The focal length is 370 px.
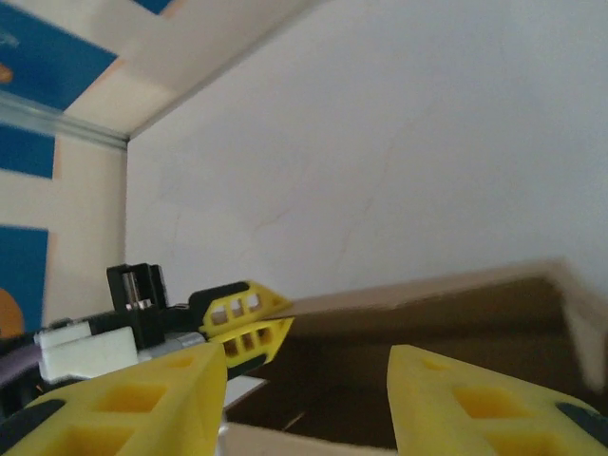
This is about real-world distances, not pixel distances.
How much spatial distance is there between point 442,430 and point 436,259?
1.116ft

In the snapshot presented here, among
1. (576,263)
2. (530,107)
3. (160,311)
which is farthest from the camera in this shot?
(530,107)

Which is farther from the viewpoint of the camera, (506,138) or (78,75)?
(78,75)

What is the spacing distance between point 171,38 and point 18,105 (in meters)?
0.38

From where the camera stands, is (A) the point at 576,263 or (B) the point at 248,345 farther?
(A) the point at 576,263

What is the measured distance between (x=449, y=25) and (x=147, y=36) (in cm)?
46.4

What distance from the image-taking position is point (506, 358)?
30.0 centimetres

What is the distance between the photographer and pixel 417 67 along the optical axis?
424 mm

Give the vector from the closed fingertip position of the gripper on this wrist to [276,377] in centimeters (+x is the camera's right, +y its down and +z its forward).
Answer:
(-2.7, 12.1, 29.2)

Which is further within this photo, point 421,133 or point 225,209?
point 225,209

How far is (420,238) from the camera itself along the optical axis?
0.40m

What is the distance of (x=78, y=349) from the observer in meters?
0.19

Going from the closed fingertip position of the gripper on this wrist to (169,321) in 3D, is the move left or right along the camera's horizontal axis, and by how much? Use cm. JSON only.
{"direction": "left", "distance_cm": 7.2}

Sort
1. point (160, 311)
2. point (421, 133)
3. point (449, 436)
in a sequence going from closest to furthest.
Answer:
1. point (449, 436)
2. point (160, 311)
3. point (421, 133)

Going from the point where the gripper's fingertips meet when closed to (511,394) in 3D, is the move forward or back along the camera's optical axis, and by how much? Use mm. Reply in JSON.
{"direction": "back", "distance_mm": 27}

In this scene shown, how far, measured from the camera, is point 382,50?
45.7cm

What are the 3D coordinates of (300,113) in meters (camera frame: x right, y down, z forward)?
(-0.002, -0.162, 0.529)

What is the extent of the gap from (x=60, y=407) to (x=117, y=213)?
89.4cm

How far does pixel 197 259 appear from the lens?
24.99 inches

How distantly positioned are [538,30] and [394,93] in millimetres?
147

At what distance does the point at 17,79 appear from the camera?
2.216ft

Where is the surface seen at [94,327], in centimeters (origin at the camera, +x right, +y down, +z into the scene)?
(-11.2, 5.4, 20.1)

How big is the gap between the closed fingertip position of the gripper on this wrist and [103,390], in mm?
46

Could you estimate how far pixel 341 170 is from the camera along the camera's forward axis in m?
0.47

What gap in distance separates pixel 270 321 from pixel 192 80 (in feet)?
2.05

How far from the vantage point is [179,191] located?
698 millimetres

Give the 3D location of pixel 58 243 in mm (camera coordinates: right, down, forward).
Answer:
(-499, 32, 758)
